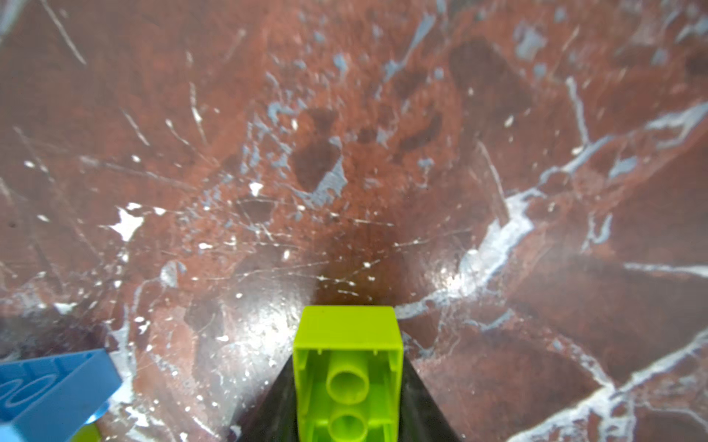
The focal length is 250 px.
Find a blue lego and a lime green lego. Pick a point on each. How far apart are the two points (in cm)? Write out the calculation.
Blue lego: pixel (55, 390), depth ≈ 9.1 cm
Lime green lego: pixel (347, 347), depth ≈ 7.3 cm
Difference across the image ≈ 11.0 cm
Depth difference = 9.1 − 7.3 = 1.8 cm
Straight-line distance = √(difference across the image² + depth difference²) = √(11.0² + 1.8²) = 11.1 cm
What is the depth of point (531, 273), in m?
0.089
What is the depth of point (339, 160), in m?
0.083
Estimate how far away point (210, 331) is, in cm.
10.3
